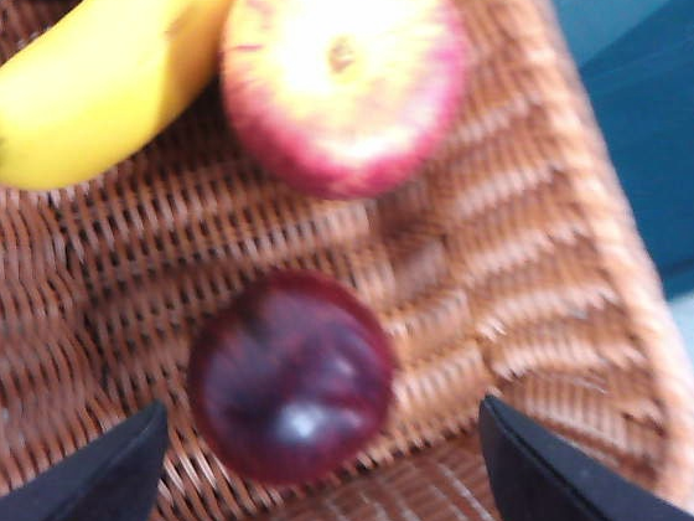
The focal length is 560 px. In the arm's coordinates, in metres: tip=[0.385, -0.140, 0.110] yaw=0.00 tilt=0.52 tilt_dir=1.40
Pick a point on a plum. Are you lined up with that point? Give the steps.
Plum: at (293, 376)
Going straight down, the gripper lands at: (324, 410)
Offset right in the image ≈ -0.008 m
Offset up in the image ≈ 0.008 m
Image right, in the arm's axes = (cos(yaw), sin(yaw)) = (cos(0.00), sin(0.00)) = (1.000, 0.000)
Image up, in the arm's axes = (-sin(yaw), cos(yaw)) = (0.000, 1.000)
Move = offset right * image right + offset up * image up = -0.008 * (1.000, 0.000) + 0.008 * (0.000, 1.000) = (-0.008, 0.008) m
Target = tip + move = (0.385, -0.140) + (-0.008, 0.008) = (0.377, -0.132) m
Length of the move = sqrt((-0.008)^2 + 0.008^2) = 0.011 m
Lined up (within 0.02 m)? 0.011 < 0.02, so yes
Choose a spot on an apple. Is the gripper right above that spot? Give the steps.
Apple: at (343, 82)
Going straight down, the gripper lands at: (324, 410)
Offset right in the image ≈ 0.005 m
Offset up in the image ≈ 0.082 m
Image right, in the arm's axes = (cos(yaw), sin(yaw)) = (cos(0.00), sin(0.00)) = (1.000, 0.000)
Image up, in the arm's axes = (-sin(yaw), cos(yaw)) = (0.000, 1.000)
Move = offset right * image right + offset up * image up = 0.005 * (1.000, 0.000) + 0.082 * (0.000, 1.000) = (0.005, 0.082) m
Target = tip + move = (0.385, -0.140) + (0.005, 0.082) = (0.390, -0.058) m
Length of the move = sqrt(0.005^2 + 0.082^2) = 0.082 m
Lined up (within 0.02 m)? 0.082 >= 0.02, so no
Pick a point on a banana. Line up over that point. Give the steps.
Banana: at (82, 93)
Going straight down, the gripper lands at: (324, 410)
Offset right in the image ≈ -0.062 m
Offset up in the image ≈ 0.081 m
Image right, in the arm's axes = (cos(yaw), sin(yaw)) = (cos(0.00), sin(0.00)) = (1.000, 0.000)
Image up, in the arm's axes = (-sin(yaw), cos(yaw)) = (0.000, 1.000)
Move = offset right * image right + offset up * image up = -0.062 * (1.000, 0.000) + 0.081 * (0.000, 1.000) = (-0.062, 0.081) m
Target = tip + move = (0.385, -0.140) + (-0.062, 0.081) = (0.323, -0.059) m
Length of the move = sqrt((-0.062)^2 + 0.081^2) = 0.102 m
Already lined up (within 0.02 m)? 0.102 >= 0.02, so no
